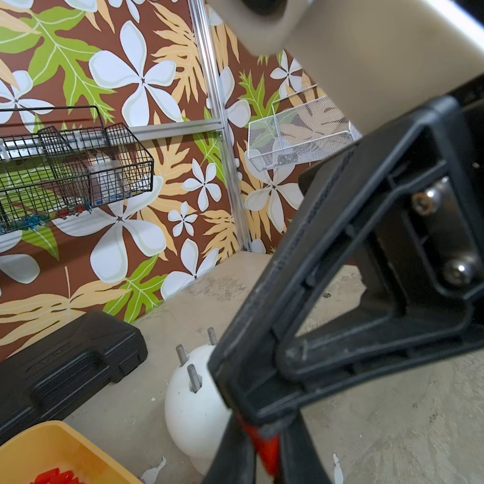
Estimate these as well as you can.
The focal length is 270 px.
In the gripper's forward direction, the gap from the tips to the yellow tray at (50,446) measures 127 mm.
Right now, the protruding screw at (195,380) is 225 mm from the gripper tips.
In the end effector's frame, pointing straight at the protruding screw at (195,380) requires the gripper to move down.
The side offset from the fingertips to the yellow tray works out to 267 mm left.
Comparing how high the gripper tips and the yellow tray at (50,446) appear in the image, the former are higher.
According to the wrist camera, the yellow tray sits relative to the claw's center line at 277 mm down.
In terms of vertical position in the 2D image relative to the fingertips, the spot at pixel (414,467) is further down.
